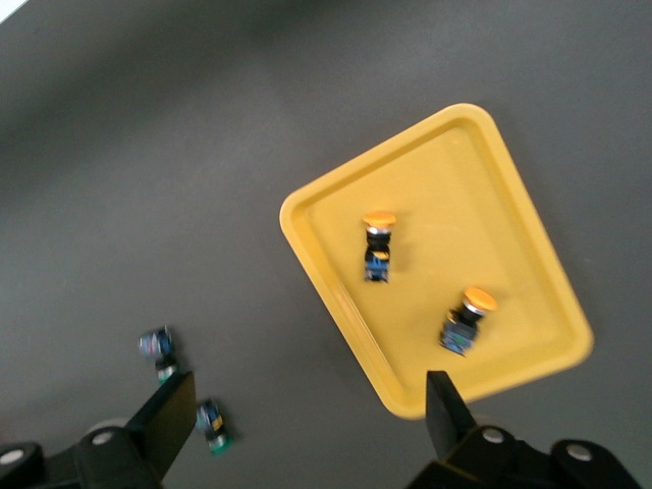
Moving the yellow tray at pixel 470,228 away from the photo's centre by pushing: which side is the pusher on, left or right?
Left.
The yellow tray at pixel 470,228 would end up on which side, right or left, if the picture were turned through 360°?
Right.
